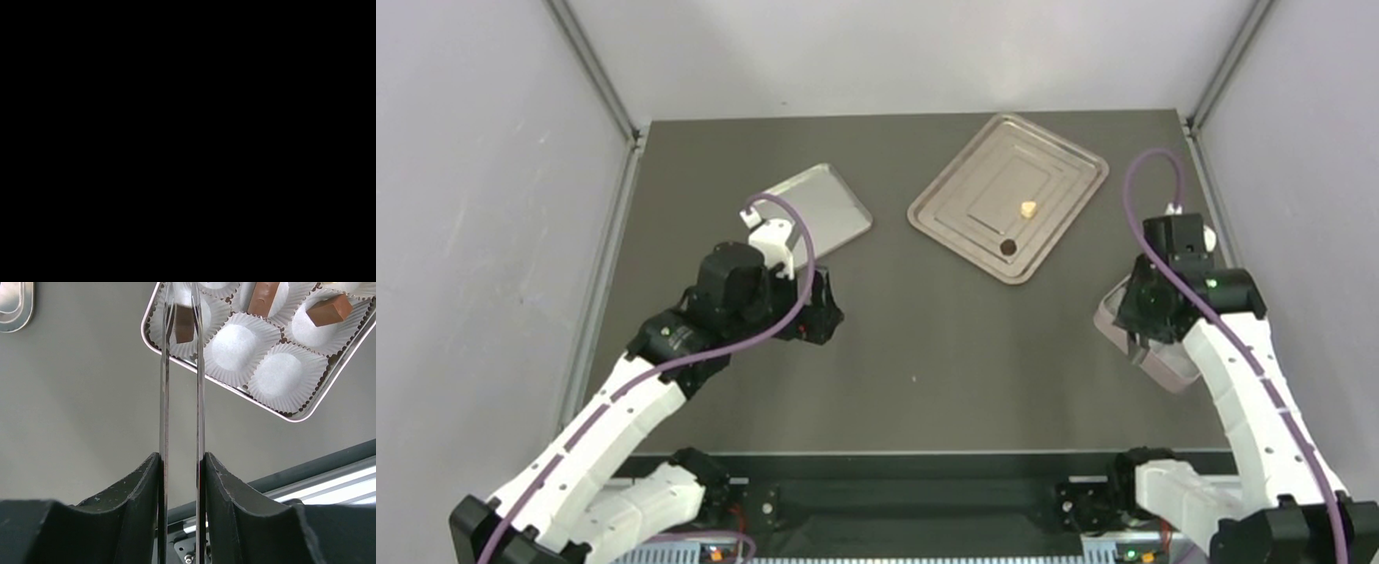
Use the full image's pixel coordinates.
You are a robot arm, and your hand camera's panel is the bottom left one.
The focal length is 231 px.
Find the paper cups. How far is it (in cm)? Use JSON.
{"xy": [279, 376], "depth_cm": 25.9}
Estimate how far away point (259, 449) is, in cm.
29.9
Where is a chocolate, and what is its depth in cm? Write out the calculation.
Position in the image: (330, 310)
Endpoints: (326, 300), (334, 323)
Apparent size = sqrt((334 - 326)**2 + (323 - 300)**2) = 24 px
True size ~ 2.2 cm
Distance = focal length * true size / apparent size = 231 * 2.2 / 24 = 21.2 cm
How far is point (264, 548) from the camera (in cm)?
4.8
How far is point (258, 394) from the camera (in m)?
0.25
